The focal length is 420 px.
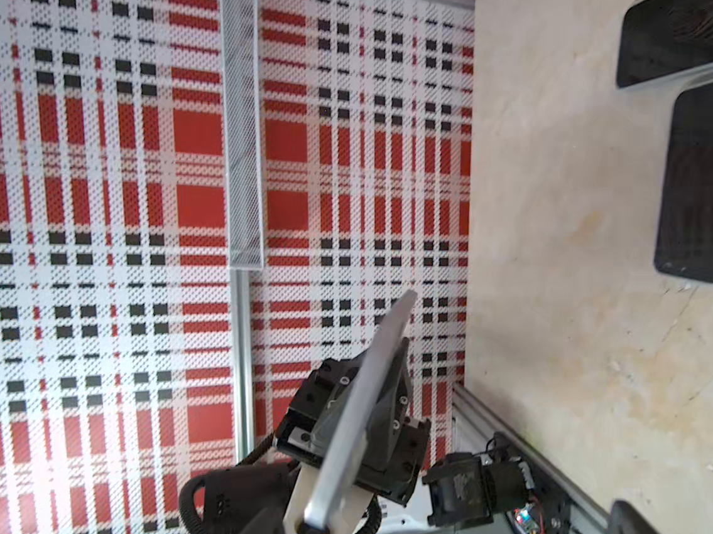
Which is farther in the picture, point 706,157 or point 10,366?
point 10,366

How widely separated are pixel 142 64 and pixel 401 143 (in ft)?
1.434

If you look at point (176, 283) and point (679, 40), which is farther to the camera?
point (176, 283)

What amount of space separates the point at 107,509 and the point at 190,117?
64.8 cm

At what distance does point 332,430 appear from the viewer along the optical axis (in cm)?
26.6

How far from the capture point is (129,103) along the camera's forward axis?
2.562ft

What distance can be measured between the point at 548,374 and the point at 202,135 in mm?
669

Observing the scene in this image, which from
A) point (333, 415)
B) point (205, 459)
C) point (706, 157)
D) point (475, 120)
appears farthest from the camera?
point (205, 459)

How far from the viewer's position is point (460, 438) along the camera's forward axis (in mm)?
833

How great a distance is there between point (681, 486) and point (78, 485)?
2.963 feet

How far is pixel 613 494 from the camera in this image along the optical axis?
0.398 m

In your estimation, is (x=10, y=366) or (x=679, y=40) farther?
(x=10, y=366)

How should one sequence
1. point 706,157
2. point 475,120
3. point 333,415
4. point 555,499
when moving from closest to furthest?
point 333,415 < point 706,157 < point 555,499 < point 475,120

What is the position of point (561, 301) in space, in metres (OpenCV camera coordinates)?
(0.262, 0.041, 0.499)

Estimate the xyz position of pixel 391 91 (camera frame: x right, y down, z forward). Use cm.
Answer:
(7.6, -31.4, 83.6)

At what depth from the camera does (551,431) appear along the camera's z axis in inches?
20.37

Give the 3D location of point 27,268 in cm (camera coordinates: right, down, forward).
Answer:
(-49.8, 0.7, 77.7)

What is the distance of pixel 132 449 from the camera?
0.809m

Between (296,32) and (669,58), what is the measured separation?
0.638m

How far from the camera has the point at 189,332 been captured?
0.811 meters

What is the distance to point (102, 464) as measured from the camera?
805 mm

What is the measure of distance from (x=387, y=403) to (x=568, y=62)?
1.506 ft

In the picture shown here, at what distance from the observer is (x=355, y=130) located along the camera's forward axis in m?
0.830
